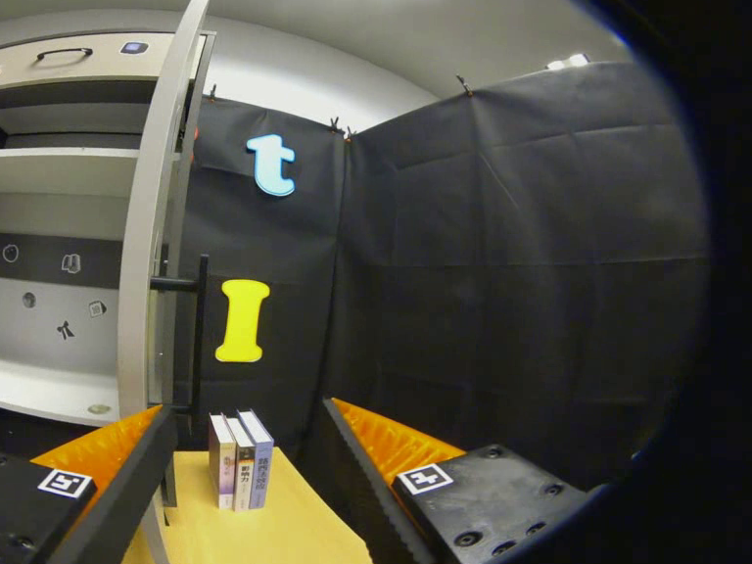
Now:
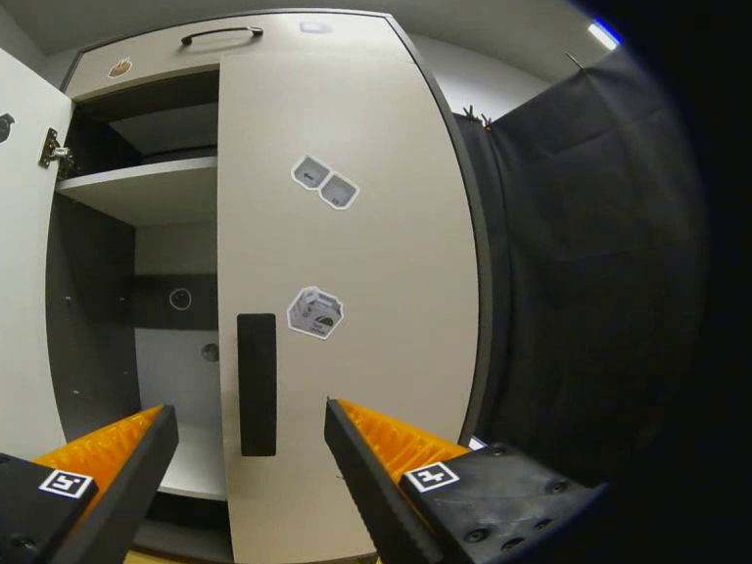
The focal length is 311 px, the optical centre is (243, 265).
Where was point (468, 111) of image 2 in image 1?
[333, 122]
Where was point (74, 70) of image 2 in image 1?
out of view
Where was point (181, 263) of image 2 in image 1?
[15, 224]
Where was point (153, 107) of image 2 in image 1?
[9, 102]
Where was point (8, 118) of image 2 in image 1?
out of view
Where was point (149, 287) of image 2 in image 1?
out of view
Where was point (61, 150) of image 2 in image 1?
out of view
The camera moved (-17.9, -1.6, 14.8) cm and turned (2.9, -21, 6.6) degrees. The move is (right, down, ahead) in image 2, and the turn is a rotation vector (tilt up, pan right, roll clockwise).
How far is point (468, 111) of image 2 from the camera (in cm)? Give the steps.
Same point in image 1: (333, 122)
Lens distortion: too large to triangulate
Depth: about 81.7 cm
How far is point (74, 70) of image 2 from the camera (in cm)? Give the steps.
Same point in image 1: out of view, so can't triangulate
Depth: about 34.8 cm
